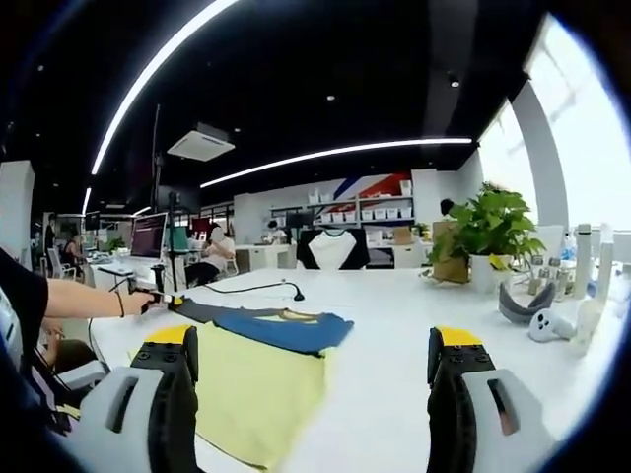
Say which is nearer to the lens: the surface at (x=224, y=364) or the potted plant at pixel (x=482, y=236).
The surface at (x=224, y=364).
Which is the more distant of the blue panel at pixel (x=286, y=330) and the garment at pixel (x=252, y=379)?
The blue panel.
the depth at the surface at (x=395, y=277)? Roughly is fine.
Approx. 91 centimeters.
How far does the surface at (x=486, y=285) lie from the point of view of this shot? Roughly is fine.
Approx. 49 centimeters.
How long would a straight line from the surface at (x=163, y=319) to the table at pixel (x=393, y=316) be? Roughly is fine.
Approx. 64 centimeters.
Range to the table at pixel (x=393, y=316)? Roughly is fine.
Approx. 48 centimeters.
